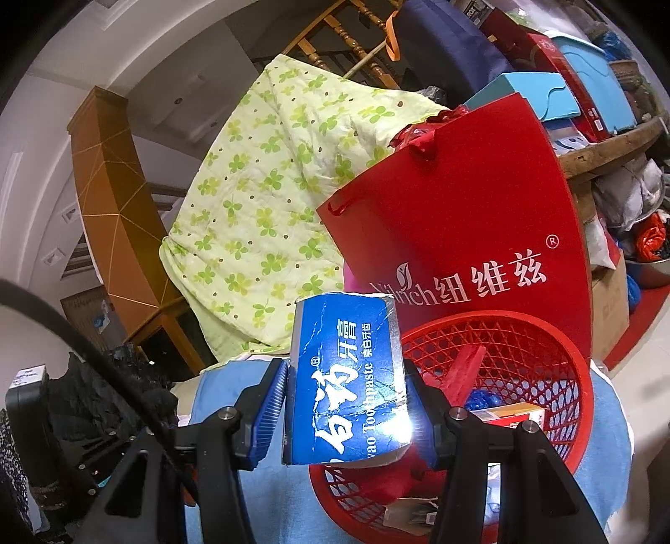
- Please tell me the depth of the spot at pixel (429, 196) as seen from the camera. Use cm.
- Depth: 21.7 centimeters.
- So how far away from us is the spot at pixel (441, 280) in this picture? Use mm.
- About 263 millimeters from the camera.
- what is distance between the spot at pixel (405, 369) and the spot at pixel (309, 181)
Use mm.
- ~908 millimeters
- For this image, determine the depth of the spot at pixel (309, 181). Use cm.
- It's about 88.1 centimeters away.
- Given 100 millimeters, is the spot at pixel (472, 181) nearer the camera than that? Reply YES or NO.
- NO
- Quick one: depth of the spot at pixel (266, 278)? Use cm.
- Looks like 114.6 centimeters.
